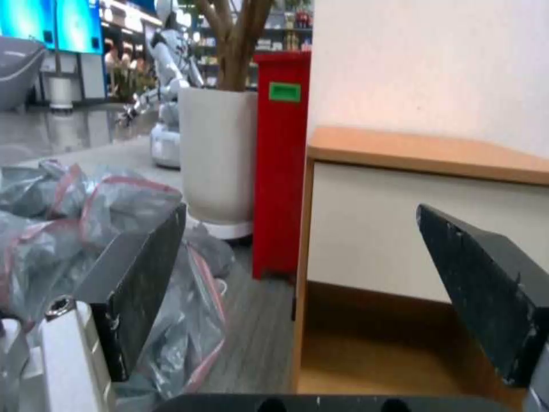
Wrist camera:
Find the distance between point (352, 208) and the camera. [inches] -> About 16.4 in
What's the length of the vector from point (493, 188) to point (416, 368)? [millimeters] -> About 377 mm
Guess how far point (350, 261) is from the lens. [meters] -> About 0.438 m
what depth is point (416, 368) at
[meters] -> About 0.617 m
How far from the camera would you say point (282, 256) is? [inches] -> About 39.2 in
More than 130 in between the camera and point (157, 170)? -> Nope
